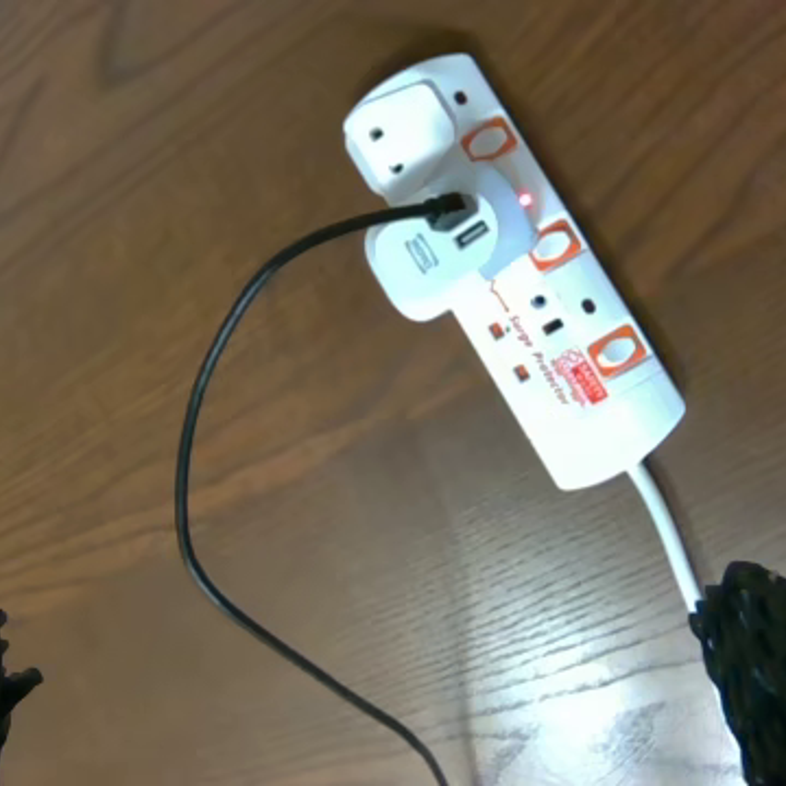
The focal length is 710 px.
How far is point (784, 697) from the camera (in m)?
0.077
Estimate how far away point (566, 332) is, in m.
0.312
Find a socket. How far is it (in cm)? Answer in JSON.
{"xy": [525, 284], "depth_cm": 31.5}
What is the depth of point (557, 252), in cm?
31.0
